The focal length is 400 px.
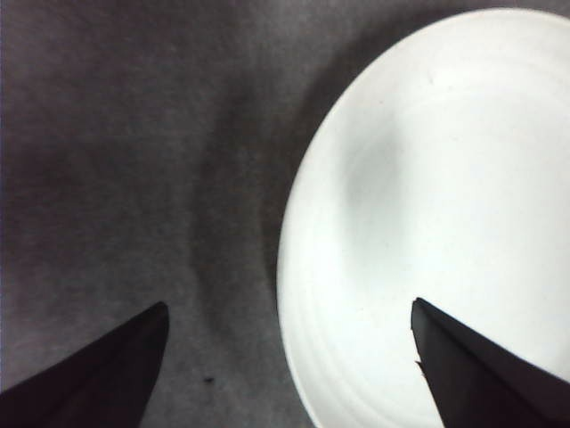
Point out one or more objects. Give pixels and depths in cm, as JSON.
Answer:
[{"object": "white plate", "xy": [435, 232], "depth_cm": 18.1}]

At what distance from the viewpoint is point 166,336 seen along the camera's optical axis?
122 millimetres

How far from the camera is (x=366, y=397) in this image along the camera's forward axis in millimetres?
175

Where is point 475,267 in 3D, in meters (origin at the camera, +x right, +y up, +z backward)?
(0.084, -0.024, -0.186)

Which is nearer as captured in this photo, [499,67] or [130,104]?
[130,104]

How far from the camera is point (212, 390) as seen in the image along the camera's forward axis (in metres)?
0.163

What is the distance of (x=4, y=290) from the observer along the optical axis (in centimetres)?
14.4

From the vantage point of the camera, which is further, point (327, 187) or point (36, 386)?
point (327, 187)

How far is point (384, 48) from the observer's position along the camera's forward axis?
174 mm

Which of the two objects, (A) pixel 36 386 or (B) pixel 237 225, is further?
(B) pixel 237 225

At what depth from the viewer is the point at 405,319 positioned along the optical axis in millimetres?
179

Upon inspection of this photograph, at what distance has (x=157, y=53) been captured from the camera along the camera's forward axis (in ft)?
0.499

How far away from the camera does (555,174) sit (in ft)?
0.633

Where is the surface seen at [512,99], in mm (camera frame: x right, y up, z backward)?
(101, 53, -187)

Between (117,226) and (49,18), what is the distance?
0.254ft

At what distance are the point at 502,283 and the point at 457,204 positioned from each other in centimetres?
4.4

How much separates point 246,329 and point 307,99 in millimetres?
98

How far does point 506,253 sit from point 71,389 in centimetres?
18.1
